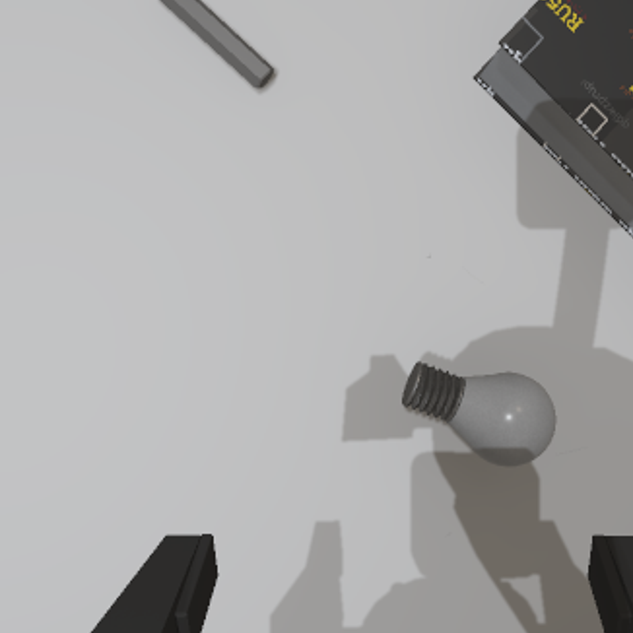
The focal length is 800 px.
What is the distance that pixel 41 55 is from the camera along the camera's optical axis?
0.29 meters

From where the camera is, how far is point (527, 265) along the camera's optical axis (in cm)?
29.4

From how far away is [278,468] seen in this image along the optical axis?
284mm

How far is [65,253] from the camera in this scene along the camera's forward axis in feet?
0.93

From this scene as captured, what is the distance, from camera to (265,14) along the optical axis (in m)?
0.29

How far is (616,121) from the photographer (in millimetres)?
264

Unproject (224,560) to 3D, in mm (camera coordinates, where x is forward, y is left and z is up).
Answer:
(281, 32, -86)

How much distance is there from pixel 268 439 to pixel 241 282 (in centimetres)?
5.6

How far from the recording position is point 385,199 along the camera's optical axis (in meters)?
0.29

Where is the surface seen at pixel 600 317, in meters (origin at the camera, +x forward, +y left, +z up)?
(0.295, -0.108, 0.000)

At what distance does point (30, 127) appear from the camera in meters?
0.29

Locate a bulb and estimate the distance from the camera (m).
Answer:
(488, 412), 0.261 m
